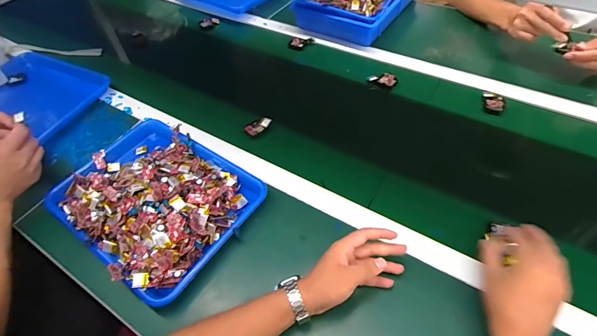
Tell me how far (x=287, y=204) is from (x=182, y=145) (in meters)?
0.227

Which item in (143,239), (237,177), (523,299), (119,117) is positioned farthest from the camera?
(119,117)

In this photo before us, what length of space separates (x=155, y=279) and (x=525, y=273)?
0.484m

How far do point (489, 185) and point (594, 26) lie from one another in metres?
0.493

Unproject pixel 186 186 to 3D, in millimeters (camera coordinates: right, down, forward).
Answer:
(-181, 30, 539)

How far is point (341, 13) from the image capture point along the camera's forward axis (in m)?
0.792

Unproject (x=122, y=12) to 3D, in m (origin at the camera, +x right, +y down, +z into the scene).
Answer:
(-0.682, -0.605, 1.301)

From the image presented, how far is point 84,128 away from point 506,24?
97.2 centimetres

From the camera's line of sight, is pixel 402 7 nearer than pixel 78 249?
No

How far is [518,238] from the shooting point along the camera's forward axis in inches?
16.90

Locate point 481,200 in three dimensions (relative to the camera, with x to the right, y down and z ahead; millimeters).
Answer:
(599, 104, 1094)

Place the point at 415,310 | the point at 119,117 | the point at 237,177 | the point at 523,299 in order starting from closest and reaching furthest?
1. the point at 523,299
2. the point at 415,310
3. the point at 237,177
4. the point at 119,117

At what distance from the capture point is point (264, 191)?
55.2 centimetres

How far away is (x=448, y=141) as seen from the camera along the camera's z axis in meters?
1.113

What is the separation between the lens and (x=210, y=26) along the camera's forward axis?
93.7 centimetres

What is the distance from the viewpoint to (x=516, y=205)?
1030 millimetres

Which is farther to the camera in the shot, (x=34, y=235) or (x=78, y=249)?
(x=78, y=249)

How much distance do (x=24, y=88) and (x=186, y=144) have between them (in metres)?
0.533

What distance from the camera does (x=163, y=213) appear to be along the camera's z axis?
0.521m

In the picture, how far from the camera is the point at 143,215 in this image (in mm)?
512

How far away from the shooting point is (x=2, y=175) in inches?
20.62

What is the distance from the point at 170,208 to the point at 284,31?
601 millimetres
